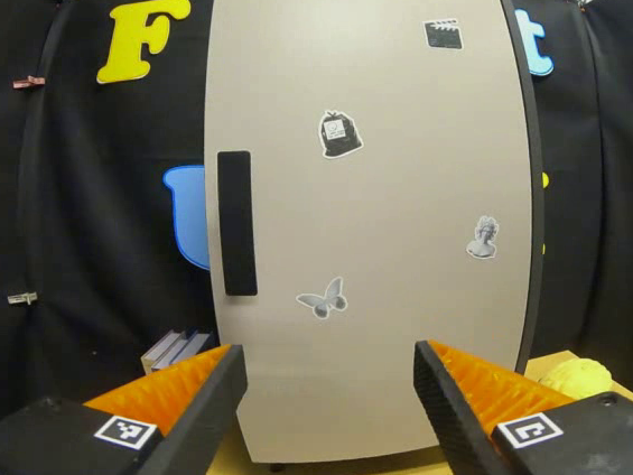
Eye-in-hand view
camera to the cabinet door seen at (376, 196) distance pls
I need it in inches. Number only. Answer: 14.7
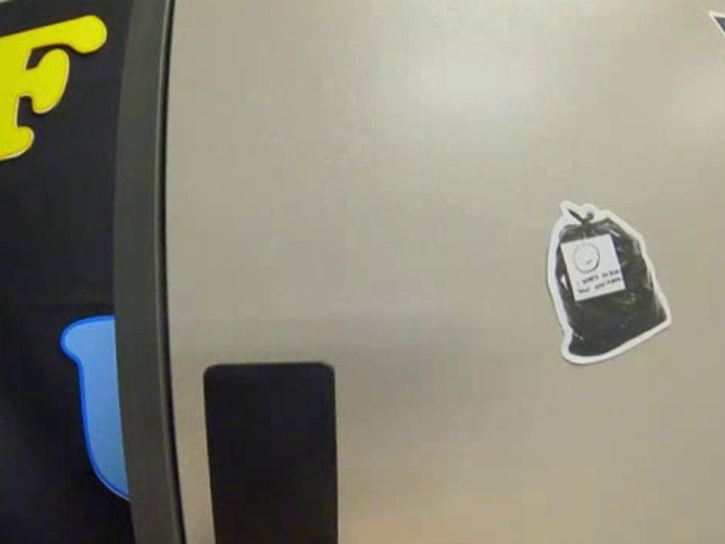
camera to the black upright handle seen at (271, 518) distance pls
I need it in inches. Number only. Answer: 3.9
